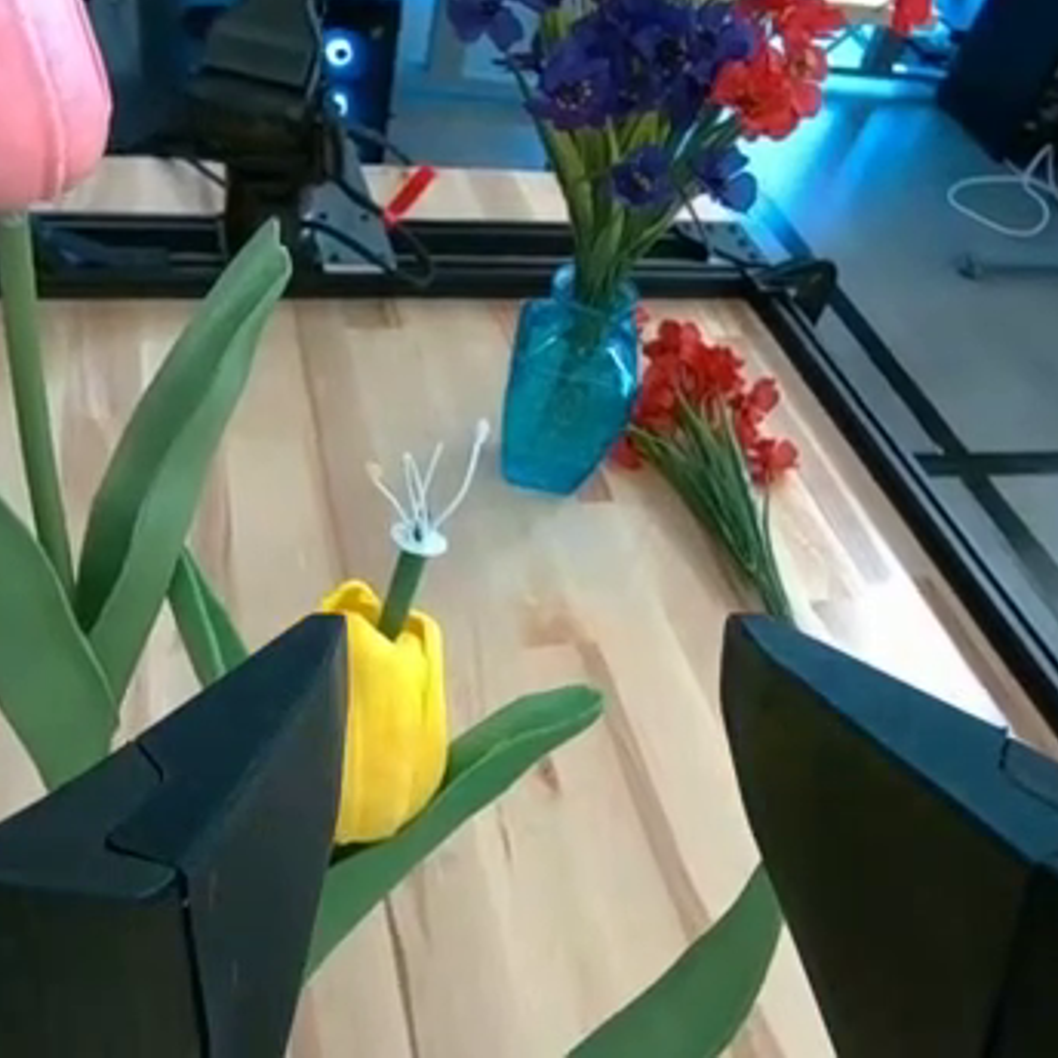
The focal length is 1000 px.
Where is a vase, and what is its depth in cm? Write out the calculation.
Pixel: (576, 352)
Edges: (511, 369), (635, 394)
Size in pixels = sqrt((635 - 511)^2 + (394 - 369)^2) = 126 px
Real size: about 6.6 cm
Depth = focal length * real size / size in pixels = 1000 * 6.6 / 126 = 52.4 cm
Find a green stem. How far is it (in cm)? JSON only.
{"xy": [10, 222], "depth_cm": 13.3}
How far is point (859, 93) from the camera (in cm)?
348.0
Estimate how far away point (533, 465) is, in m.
0.558
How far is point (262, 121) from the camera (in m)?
0.583
